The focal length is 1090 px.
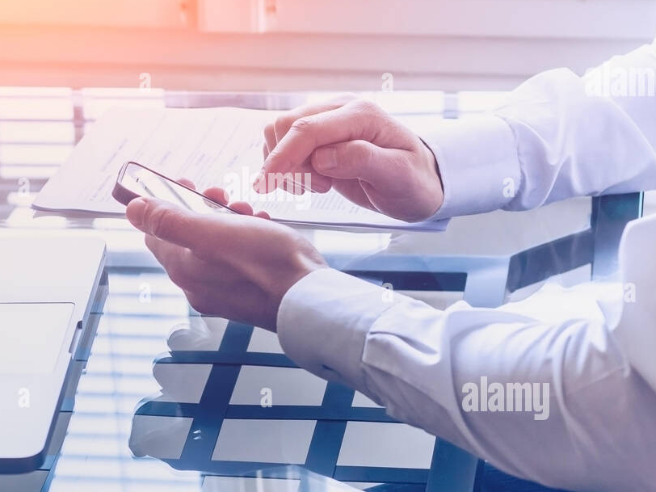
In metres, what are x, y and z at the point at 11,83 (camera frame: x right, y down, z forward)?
(-0.52, -0.27, 1.77)

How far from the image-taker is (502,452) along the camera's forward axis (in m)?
0.69

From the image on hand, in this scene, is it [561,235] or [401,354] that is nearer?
[401,354]

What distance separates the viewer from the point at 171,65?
1754 millimetres

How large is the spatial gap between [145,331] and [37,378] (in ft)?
0.42

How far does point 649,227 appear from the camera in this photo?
27.5 inches

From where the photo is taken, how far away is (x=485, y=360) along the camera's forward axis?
734 millimetres

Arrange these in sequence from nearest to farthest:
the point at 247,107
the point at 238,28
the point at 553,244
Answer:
the point at 553,244 < the point at 247,107 < the point at 238,28

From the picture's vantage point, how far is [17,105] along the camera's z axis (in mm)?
1291

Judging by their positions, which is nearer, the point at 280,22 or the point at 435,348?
the point at 435,348

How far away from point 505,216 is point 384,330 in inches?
13.2

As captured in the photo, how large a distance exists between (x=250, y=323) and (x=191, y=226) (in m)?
0.09

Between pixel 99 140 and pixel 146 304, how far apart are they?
0.34 metres

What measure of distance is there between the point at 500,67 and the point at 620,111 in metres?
0.63

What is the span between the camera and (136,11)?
5.54 ft

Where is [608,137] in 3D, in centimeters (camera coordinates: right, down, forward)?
(28, -11, 109)

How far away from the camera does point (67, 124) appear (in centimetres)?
122

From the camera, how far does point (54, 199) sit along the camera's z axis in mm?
1024

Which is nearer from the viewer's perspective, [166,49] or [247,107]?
[247,107]

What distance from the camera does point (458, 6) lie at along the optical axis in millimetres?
1686

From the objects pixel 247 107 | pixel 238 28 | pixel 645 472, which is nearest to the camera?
pixel 645 472

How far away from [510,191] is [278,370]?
36 cm

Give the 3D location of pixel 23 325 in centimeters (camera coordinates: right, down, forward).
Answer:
(-22, 6, 78)
